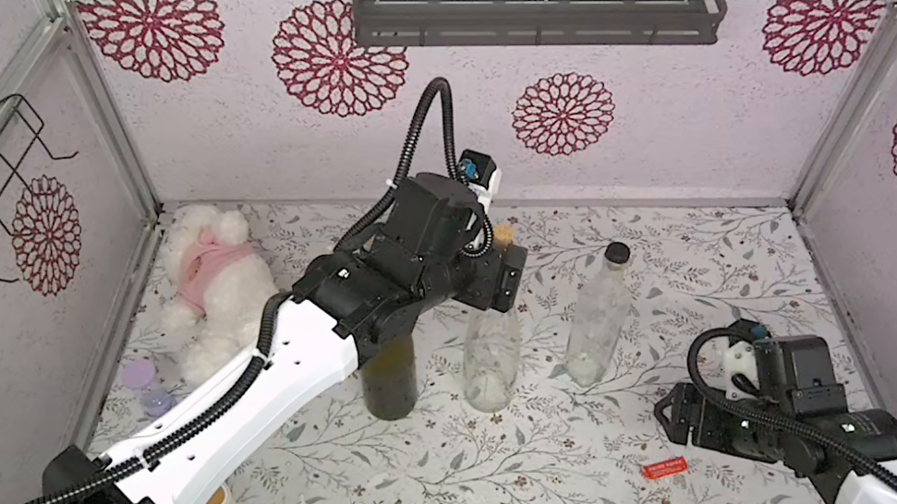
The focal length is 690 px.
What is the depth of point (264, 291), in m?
0.977
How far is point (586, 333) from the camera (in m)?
0.968
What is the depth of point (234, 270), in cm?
102.4
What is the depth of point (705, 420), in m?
0.727
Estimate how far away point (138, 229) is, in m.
1.261
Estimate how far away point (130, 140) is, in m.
1.155
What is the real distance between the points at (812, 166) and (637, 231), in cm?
32.8
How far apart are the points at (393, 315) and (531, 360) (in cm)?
53.4
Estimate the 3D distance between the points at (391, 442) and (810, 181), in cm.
87.0
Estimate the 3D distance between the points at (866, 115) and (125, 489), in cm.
116.5
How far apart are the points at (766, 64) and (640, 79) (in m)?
0.192
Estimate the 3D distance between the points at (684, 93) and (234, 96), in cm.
72.5
